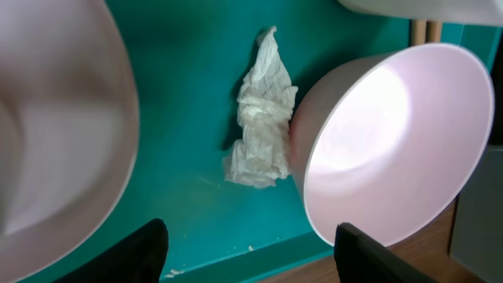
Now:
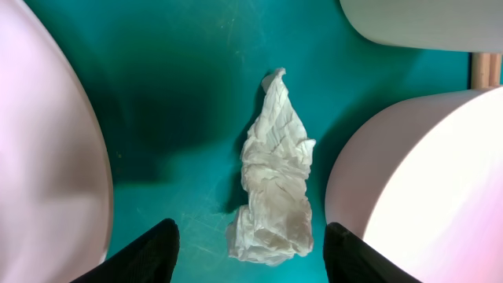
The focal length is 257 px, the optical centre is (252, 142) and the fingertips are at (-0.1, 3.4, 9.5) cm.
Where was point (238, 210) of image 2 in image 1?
[233, 144]
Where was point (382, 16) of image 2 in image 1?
out of view
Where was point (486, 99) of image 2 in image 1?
[412, 52]
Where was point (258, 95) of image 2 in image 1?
[253, 48]
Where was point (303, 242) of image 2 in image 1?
[284, 166]
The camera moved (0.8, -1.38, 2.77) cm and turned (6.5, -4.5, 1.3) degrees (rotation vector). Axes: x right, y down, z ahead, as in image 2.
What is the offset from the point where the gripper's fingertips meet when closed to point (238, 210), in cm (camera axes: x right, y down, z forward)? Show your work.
In image 1: (233, 144)
Lens distortion: small
Corrected for the turn = (233, 144) rotated by (-6.5, 4.5, -1.3) degrees = (254, 173)
Shift in y = 173 − 210 = -37 px
Pixels from centre = 173 − 142 = 31 px
Depth = (focal length × move down − pixels from centre × move ahead) ÷ shift = (257 × (-1.38) − 31 × 2.77) ÷ (-37) = (-354.66 − 85.87) ÷ (-37) = -440.53 ÷ (-37) = 11.9 cm
Right of the camera = (x − centre x) × depth ÷ focal length = (238 − 252) × 11.9 ÷ 257 = -0.6 cm
Down from the camera = (y − centre y) × depth ÷ focal length = (210 − 142) × 11.9 ÷ 257 = 3.1 cm
From the fingertips = (right, down, depth) − fingertips = (-0.6, 3.1, 11.9) − (-0.1, 3.4, 9.5) = (-0.5, -0.3, 2.4) cm
Between the fingers? no
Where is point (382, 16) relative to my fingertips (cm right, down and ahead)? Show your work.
In image 1: out of view, so can't triangulate
Depth by eye ≈ 9.2 cm
Right of the camera = (x − centre x) × depth ÷ focal length = (382 − 252) × 9.2 ÷ 257 = 4.7 cm
Down from the camera = (y − centre y) × depth ÷ focal length = (16 − 142) × 9.2 ÷ 257 = -4.5 cm
From the fingertips = (right, down, depth) − fingertips = (4.7, -4.5, 9.2) − (-0.1, 3.4, 9.5) = (4.8, -7.9, -0.3) cm
Between the fingers? no
